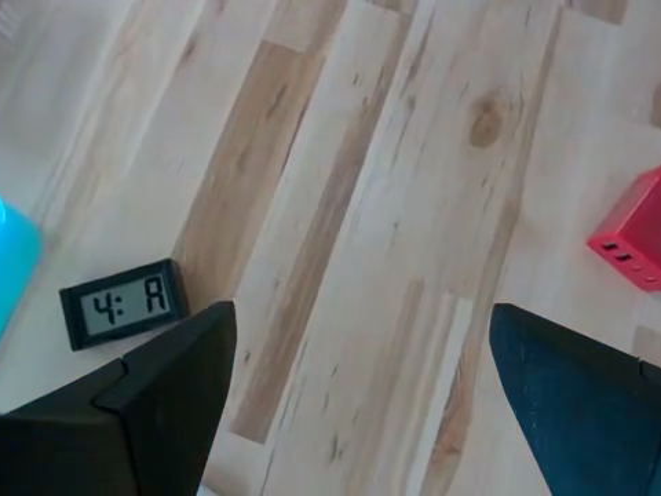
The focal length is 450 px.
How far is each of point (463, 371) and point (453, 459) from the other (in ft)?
0.157

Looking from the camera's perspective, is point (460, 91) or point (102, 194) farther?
point (460, 91)

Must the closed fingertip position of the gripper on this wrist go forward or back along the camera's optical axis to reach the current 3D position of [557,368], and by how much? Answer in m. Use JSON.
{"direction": "back", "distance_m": 0.030}

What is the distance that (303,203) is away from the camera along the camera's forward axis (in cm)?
26.9

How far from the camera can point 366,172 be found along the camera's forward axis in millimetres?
274

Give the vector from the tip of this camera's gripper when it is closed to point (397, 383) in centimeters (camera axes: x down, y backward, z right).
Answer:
(5.6, -14.1, 3.0)

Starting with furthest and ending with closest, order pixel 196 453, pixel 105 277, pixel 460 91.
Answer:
pixel 460 91 → pixel 105 277 → pixel 196 453

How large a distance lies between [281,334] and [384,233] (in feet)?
0.277

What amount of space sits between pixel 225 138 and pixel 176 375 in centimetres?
22.4

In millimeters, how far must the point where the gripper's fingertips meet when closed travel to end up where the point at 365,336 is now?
149

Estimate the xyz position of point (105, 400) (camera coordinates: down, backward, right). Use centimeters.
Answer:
(2.1, -6.0, -3.1)

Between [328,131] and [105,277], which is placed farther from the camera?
[328,131]

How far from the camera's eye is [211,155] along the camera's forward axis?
272 mm

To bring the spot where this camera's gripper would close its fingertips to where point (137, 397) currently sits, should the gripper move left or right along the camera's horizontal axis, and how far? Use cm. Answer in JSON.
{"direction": "left", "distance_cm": 3.5}

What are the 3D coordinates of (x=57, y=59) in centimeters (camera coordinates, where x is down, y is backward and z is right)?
(-12.0, -27.9, -17.5)

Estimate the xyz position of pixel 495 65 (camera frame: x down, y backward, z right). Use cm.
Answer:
(-11.9, -29.2, 10.7)

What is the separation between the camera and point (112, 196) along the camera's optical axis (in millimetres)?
264

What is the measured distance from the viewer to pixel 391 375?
0.251 m

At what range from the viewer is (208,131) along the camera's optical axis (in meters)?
0.275

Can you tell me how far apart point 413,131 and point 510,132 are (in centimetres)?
6.1

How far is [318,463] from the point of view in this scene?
240mm

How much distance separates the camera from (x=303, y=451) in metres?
0.241

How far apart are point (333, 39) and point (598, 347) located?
26.5 centimetres

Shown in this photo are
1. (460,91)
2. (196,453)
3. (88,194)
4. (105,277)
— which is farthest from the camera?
(460,91)

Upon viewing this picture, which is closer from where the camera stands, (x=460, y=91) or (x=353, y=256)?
(x=353, y=256)

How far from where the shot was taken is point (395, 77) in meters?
0.287

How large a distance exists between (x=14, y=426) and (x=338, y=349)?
21.9 cm
